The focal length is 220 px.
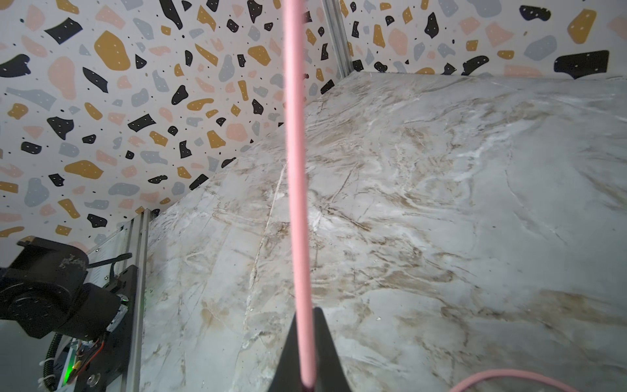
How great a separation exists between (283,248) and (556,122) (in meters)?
0.40

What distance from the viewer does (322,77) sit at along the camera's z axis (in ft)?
2.36

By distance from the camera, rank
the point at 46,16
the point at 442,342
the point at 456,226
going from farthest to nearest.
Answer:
the point at 46,16 > the point at 456,226 > the point at 442,342

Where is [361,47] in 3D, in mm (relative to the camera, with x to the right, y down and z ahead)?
(156, -406, 652)

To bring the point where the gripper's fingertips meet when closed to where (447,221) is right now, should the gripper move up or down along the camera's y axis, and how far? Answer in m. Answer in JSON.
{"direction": "up", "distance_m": 0.020}

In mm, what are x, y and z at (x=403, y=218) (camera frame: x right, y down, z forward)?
(121, 29, 279)

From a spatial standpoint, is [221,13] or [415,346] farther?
[221,13]

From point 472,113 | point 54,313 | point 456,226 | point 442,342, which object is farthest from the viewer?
point 472,113

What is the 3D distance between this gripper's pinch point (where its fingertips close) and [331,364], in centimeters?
3.1

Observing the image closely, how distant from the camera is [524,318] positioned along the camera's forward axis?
177 millimetres

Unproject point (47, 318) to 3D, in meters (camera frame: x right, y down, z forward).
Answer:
(-0.320, 0.143, 0.270)

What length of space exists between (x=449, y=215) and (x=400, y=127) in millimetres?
203

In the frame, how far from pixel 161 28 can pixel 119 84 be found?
15.1 centimetres

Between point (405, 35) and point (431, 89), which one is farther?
point (405, 35)

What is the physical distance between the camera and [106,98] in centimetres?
48.7

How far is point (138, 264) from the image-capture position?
0.44m

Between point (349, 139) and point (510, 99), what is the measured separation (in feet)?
0.84

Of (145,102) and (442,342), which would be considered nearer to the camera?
(442,342)

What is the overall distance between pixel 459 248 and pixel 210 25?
65.8 cm

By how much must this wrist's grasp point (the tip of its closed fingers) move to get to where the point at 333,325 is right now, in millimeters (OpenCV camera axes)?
(27, 77, 133)

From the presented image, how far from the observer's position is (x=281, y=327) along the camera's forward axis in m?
0.25

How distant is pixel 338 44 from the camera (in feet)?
2.25

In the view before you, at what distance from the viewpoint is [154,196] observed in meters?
0.60

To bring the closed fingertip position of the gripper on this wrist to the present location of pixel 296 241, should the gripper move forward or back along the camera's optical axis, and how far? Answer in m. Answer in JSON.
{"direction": "back", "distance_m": 0.032}

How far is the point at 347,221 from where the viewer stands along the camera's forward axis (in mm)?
311

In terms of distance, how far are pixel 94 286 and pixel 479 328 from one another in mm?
487

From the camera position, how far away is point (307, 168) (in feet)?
1.43
